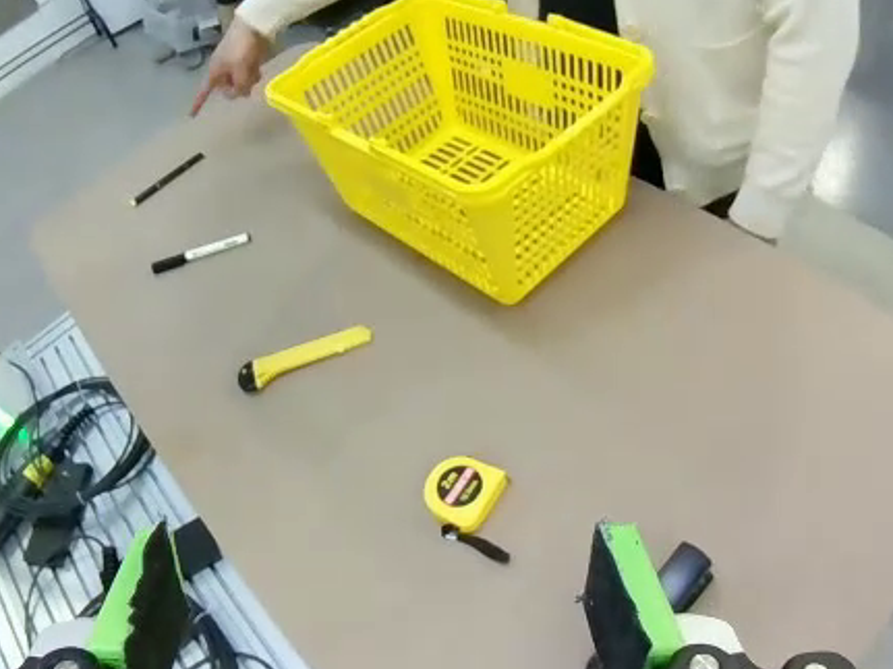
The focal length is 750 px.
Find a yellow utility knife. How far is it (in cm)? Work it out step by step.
Pixel: (262, 371)
Endpoints: (238, 382), (365, 327)
Size in the image = sqrt((365 - 238)^2 + (382 - 327)^2) = 138 px
Real size ≈ 14.4 cm
Depth = focal length * real size / size in the image = 750 * 14.4 / 138 = 78.3 cm
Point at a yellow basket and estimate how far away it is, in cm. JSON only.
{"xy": [473, 125], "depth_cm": 92.8}
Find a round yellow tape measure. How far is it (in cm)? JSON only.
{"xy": [465, 487], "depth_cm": 60.7}
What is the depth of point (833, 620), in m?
0.456
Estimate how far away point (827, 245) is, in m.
1.751
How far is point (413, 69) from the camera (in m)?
0.895
